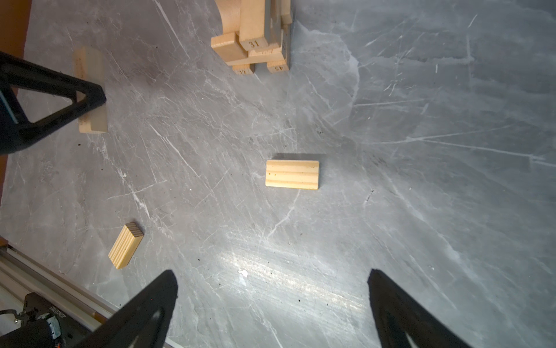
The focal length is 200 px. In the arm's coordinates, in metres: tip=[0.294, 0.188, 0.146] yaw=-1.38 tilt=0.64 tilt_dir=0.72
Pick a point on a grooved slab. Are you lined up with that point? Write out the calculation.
Grooved slab: pixel (292, 175)
Going straight down, the gripper lands at: (310, 225)
Error right in the image ≈ -0.017 m
Error up in the image ≈ 0.053 m
Image right, in the arm's axes = (cos(yaw), sin(yaw)) = (cos(-1.38), sin(-1.38)) = (0.190, -0.982)
Image up, in the arm's axes = (-sin(yaw), cos(yaw)) = (0.982, 0.190)
Move = error right × image right + error up × image up = -0.017 × (0.190, -0.982) + 0.053 × (0.982, 0.190) = (0.049, 0.027) m
Target = tip + move = (0.294, 0.188) + (0.049, 0.027) = (0.343, 0.215) m
Distance to move = √(0.049² + 0.027²) = 0.056 m
Lined up (within 0.02 m)? 0.056 ≥ 0.02, so no
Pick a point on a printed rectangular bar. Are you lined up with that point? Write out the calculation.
Printed rectangular bar: pixel (90, 120)
Going straight down, the gripper lands at: (310, 225)
Error right in the image ≈ -0.192 m
Error up in the image ≈ 0.101 m
Image right, in the arm's axes = (cos(yaw), sin(yaw)) = (cos(-1.38), sin(-1.38)) = (0.190, -0.982)
Image up, in the arm's axes = (-sin(yaw), cos(yaw)) = (0.982, 0.190)
Move = error right × image right + error up × image up = -0.192 × (0.190, -0.982) + 0.101 × (0.982, 0.190) = (0.063, 0.208) m
Target = tip + move = (0.294, 0.188) + (0.063, 0.208) = (0.357, 0.396) m
Distance to move = √(0.063² + 0.208²) = 0.217 m
Lined up (within 0.02 m)? 0.217 ≥ 0.02, so no
